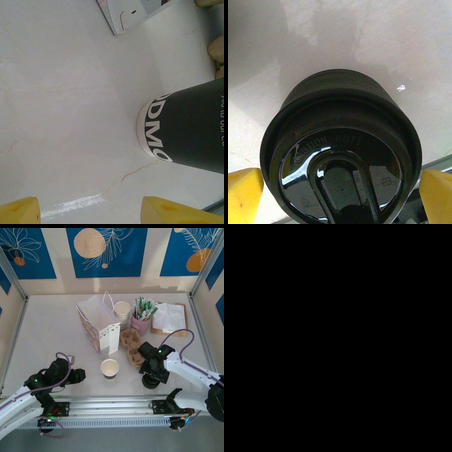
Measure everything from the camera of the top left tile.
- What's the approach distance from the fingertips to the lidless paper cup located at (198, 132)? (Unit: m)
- Roughly 0.069 m.
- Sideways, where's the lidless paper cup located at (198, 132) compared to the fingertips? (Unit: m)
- Right 0.077 m.
